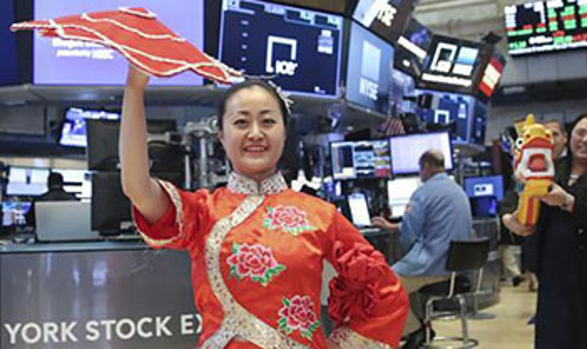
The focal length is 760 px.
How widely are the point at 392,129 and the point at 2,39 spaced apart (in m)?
5.54

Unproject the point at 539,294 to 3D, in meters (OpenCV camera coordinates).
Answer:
(1.07, 0.52, 3.38)

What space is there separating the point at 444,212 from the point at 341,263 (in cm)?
379

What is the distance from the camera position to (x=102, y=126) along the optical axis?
4.71 meters

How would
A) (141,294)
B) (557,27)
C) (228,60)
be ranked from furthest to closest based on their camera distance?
(557,27), (228,60), (141,294)

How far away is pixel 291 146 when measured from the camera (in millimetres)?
3534

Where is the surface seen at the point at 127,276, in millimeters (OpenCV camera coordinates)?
(-914, 561, 4177)

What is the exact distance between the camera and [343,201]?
8237 mm

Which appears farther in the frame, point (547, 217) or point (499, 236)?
point (499, 236)

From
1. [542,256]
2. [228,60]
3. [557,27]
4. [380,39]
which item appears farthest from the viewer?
[557,27]

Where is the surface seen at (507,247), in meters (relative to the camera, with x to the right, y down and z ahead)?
(3.20, 1.09, 11.55)

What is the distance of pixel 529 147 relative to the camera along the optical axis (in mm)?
2748

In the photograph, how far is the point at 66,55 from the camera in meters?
5.75

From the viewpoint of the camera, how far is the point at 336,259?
1678mm

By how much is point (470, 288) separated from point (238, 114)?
413 centimetres

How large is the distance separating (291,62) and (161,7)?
3.99 feet

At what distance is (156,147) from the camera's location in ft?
14.7

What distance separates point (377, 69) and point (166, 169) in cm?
345

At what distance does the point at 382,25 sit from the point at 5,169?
4514mm

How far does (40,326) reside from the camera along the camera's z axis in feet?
13.3

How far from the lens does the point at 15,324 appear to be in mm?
4062

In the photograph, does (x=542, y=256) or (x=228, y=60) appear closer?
(x=542, y=256)
